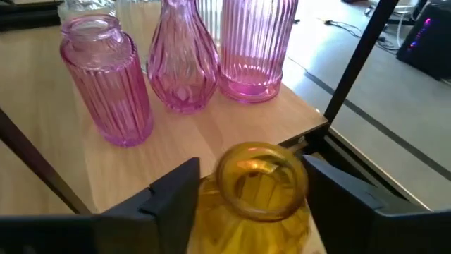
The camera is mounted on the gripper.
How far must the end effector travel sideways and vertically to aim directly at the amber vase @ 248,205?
Left: 3 millimeters, then down: 6 millimeters.
